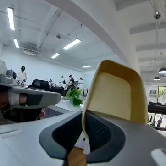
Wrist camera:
**Question:** camera to the container at (116,94) distance pls
A: 63 mm
B: 154 mm
C: 98 mm
D: 243 mm
**Answer:** B: 154 mm

**Question:** Which of the two, point (64,43) or point (111,63), is further from the camera?
A: point (64,43)
B: point (111,63)
**Answer:** A: point (64,43)

**Question:** Point (31,53) — depth?
A: 4388 mm
B: 1381 mm
C: 2984 mm
D: 2030 mm
**Answer:** A: 4388 mm

**Question:** Depth ordering question: point (105,16) in front of point (101,96) relative to the camera?
A: Yes
B: No
**Answer:** B: No

**Question:** is point (143,103) nearer to camera compared to point (36,74)
A: No
B: Yes
**Answer:** B: Yes

**Question:** I need the actual distance from point (31,53) to the container at (116,94), not the on-screen one.
A: 13311 mm
B: 6266 mm
**Answer:** B: 6266 mm

**Question:** Calculate the distance from point (36,74) to point (101,96).
A: 6005 mm
B: 12716 mm
**Answer:** A: 6005 mm

**Question:** distance point (143,103) and point (64,43)
A: 4735 mm
B: 7630 mm
**Answer:** A: 4735 mm

